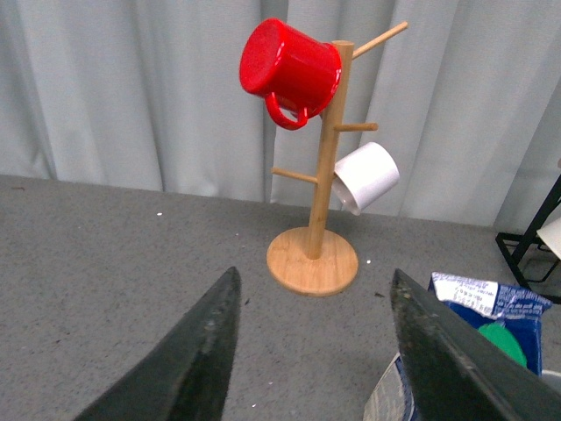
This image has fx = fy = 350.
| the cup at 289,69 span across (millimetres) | 90 |
